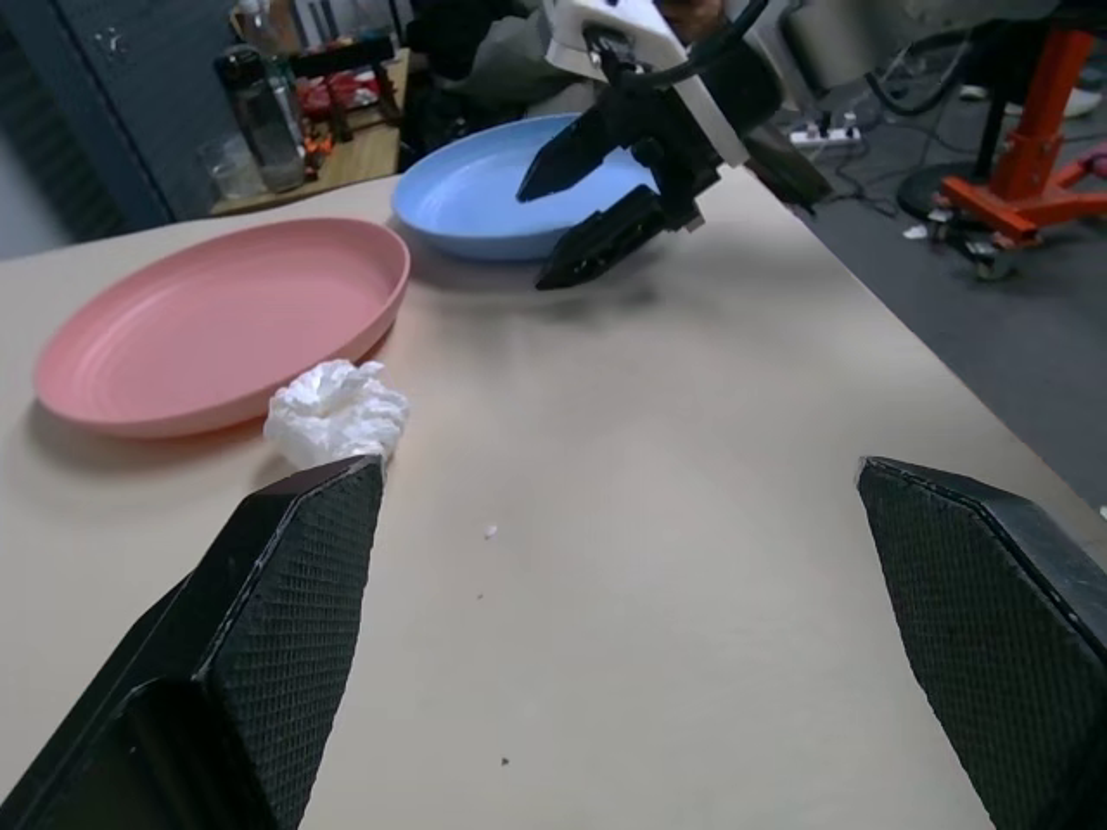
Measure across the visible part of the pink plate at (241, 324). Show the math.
Physical size ≈ 18.7 cm
Edges: (41, 402), (409, 260)
Size in pixels = √((409 - 41)² + (402 - 260)²) = 394 px
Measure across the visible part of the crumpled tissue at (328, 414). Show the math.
Physical size ≈ 5.4 cm
Edges: (266, 418), (408, 411)
Size in pixels = √((408 - 266)² + (418 - 411)²) = 142 px
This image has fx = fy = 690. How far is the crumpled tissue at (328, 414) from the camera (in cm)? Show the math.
Distance = focal length · physical size / size in pixels = 690 · 5.4 / 142 = 26.2 cm
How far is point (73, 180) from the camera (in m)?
1.035
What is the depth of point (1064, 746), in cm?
5.9
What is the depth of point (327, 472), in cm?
8.6
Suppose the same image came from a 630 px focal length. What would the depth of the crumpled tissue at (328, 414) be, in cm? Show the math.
Distance = focal length · physical size / size in pixels = 630 · 5.4 / 142 = 24.0 cm
